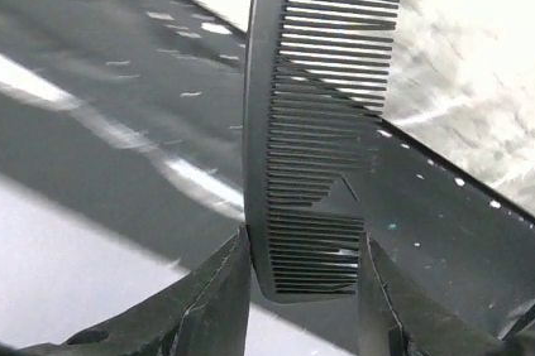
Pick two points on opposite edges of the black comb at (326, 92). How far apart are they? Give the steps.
Physical size ≈ 3.4 cm
Opposite edges: (246, 80), (383, 101)
Size in the image = √((383 − 246)² + (101 − 80)²) = 139 px
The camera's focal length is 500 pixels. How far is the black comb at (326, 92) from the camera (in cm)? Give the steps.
Distance = focal length × physical size ÷ size in the image = 500 × 3.4 ÷ 139 = 12.2 cm
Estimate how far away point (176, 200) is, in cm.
22.7
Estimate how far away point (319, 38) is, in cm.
11.4
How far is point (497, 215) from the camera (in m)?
0.229
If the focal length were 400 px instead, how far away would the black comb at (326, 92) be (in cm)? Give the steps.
Distance = focal length × physical size ÷ size in the image = 400 × 3.4 ÷ 139 = 9.8 cm
